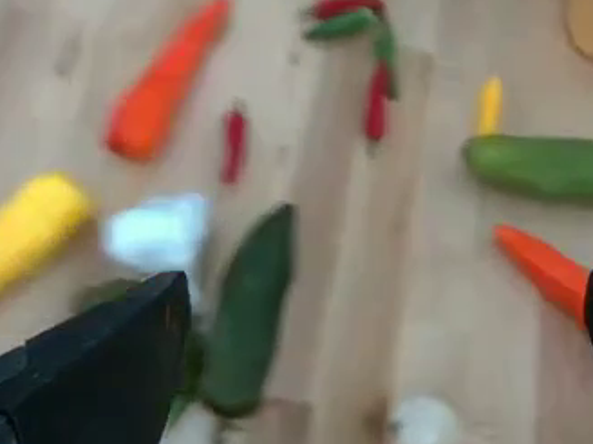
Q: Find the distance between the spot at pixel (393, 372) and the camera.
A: That's 35.1 cm.
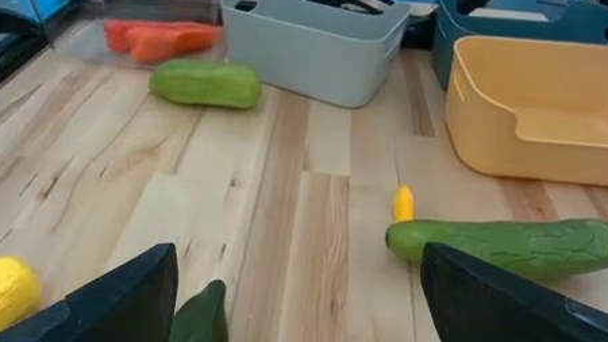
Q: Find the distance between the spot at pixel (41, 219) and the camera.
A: That's 32.7 cm.
